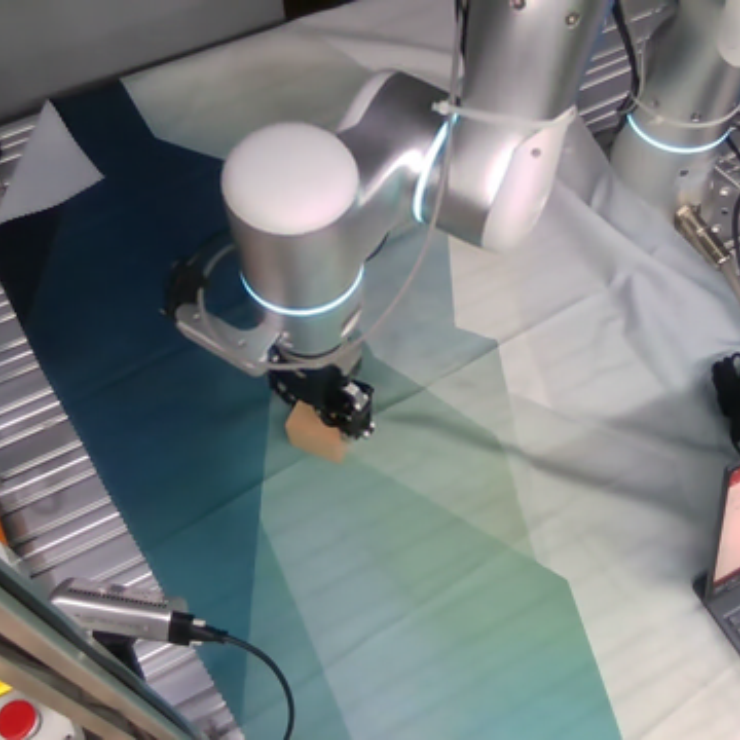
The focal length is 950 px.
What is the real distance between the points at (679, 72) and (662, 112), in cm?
5.7
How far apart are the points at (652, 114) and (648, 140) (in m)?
0.040
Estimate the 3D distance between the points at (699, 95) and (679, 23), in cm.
8.4
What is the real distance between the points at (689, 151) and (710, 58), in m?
0.138
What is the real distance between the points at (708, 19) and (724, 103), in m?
0.129
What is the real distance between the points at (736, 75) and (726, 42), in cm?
6.6
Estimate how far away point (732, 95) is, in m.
1.023
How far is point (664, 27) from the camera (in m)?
0.988
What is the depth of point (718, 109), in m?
1.032
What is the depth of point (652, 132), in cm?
107.4
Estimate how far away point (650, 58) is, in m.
1.017
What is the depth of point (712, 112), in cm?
103.1
